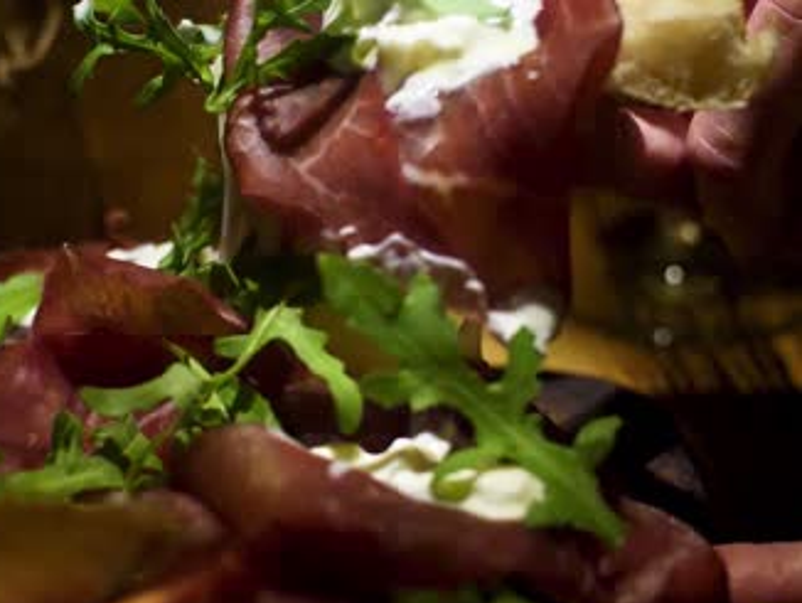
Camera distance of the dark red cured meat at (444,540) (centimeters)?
45.8 centimetres

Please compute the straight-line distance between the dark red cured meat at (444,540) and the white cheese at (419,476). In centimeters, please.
2.7 centimetres

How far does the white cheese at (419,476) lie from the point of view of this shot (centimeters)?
48.3 centimetres

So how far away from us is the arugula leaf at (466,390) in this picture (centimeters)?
47.3 centimetres

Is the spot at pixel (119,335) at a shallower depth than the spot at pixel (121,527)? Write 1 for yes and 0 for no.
0

